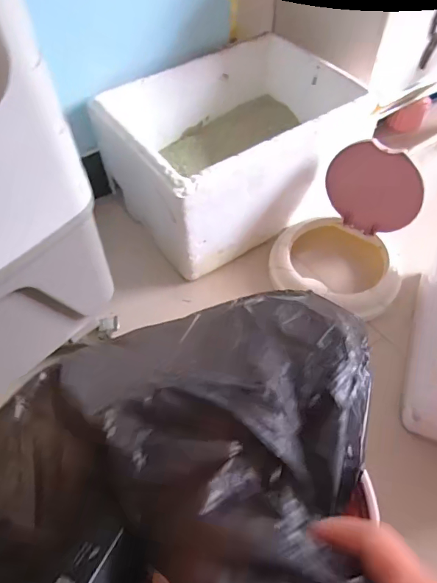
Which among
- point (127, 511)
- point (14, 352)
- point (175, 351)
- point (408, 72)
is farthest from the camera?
point (408, 72)

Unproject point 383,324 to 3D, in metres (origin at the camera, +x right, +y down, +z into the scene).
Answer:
(0.312, 0.062, 0.799)

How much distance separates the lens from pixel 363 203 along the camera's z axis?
0.798 m

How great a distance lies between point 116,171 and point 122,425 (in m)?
0.700

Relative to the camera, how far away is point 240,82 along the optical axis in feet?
3.073

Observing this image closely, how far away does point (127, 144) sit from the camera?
2.322 feet

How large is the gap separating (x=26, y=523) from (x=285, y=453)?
6.76 inches

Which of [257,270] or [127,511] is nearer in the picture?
[127,511]

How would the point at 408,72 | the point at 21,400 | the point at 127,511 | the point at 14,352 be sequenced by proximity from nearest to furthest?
1. the point at 127,511
2. the point at 21,400
3. the point at 14,352
4. the point at 408,72

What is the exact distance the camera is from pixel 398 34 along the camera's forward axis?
81.8cm

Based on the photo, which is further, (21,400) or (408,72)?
(408,72)

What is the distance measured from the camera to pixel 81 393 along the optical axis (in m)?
0.315

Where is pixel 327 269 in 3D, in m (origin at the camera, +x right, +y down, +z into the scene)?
(0.214, -0.042, 0.829)

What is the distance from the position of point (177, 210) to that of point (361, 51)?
54.9 centimetres

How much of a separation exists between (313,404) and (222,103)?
0.813m

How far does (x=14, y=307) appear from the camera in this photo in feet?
1.639

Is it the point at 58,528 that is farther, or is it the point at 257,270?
the point at 257,270

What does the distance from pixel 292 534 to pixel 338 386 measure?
0.122 meters

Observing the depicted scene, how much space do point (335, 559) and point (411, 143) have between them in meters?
1.119

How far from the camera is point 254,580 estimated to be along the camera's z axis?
19.3 centimetres

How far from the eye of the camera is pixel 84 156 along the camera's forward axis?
848 mm

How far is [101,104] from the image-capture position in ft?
2.535

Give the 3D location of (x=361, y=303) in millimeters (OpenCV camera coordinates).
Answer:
(252, 21, 746)
